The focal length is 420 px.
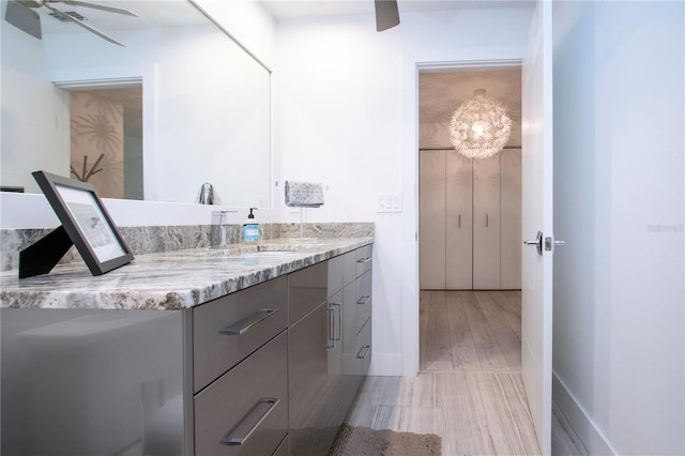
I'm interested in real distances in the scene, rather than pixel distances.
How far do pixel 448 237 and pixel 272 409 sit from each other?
17.0 ft

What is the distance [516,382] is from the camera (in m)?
2.54

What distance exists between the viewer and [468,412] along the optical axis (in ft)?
7.07

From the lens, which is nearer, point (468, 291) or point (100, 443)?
point (100, 443)

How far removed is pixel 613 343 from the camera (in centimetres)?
157

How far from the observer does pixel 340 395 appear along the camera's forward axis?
6.01 feet

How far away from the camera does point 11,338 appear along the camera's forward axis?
0.73m

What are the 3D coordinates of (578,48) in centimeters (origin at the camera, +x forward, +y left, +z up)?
(194, -109, 83)

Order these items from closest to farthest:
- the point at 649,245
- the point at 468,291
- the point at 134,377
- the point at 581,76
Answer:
the point at 134,377 < the point at 649,245 < the point at 581,76 < the point at 468,291

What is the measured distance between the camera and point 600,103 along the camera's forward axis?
168 centimetres

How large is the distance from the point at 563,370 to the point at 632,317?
90 centimetres

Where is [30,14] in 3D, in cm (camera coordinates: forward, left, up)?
(109, 81, 56)

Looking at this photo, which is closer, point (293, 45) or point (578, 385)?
point (578, 385)

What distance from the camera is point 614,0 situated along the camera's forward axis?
1.55 metres

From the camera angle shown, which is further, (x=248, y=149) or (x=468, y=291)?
(x=468, y=291)

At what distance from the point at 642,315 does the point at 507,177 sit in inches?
184

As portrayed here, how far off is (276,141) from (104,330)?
2219mm

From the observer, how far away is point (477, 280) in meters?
5.89

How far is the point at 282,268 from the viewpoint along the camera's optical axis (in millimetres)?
1080

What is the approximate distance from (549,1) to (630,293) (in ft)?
3.90

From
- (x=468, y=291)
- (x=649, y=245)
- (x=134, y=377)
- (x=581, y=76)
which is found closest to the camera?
(x=134, y=377)

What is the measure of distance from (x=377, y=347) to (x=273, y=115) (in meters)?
1.66

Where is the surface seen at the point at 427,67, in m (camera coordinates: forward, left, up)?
(2.76, -0.56, 1.05)
